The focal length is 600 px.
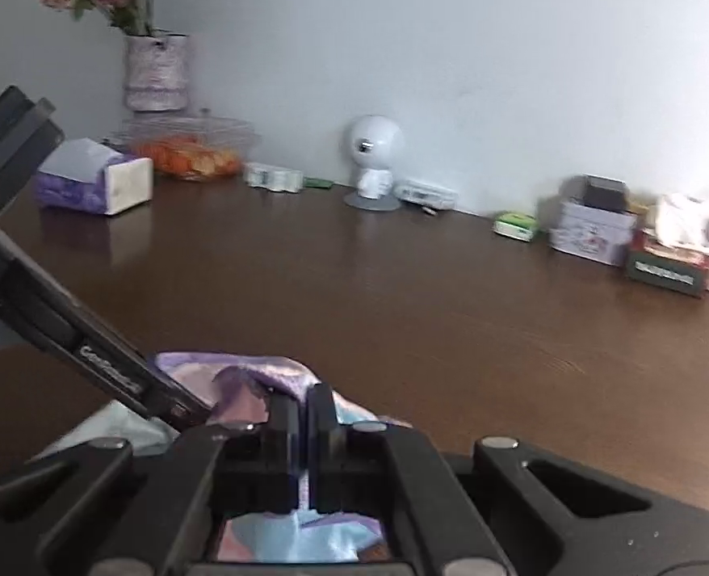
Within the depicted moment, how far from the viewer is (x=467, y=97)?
840 mm

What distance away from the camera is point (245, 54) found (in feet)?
3.37

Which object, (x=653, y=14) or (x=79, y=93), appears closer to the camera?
(x=653, y=14)

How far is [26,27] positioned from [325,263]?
56.13 inches

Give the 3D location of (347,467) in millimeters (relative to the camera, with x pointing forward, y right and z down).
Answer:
(99, -1, 31)

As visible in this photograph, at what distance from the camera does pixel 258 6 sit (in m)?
0.98

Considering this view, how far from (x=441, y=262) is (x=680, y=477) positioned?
1.279 feet

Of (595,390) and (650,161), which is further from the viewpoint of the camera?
(650,161)

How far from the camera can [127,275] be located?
58.3 centimetres

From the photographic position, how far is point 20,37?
1485 millimetres

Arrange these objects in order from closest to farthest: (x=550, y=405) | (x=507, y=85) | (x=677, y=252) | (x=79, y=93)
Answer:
(x=550, y=405) < (x=677, y=252) < (x=507, y=85) < (x=79, y=93)

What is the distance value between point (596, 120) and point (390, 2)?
36.0 cm

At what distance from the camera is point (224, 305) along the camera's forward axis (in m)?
0.54

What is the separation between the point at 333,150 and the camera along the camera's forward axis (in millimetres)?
989

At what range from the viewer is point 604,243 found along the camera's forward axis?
28.19 inches

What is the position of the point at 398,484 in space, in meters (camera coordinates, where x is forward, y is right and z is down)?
(0.081, 0.006, 0.027)

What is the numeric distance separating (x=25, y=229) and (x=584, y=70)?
0.77 meters
